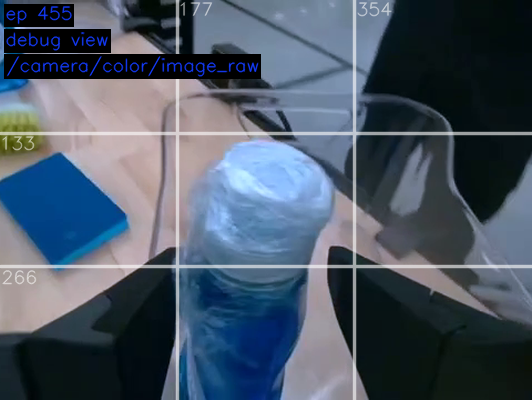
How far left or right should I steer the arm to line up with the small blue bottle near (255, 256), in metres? 0.003 meters left
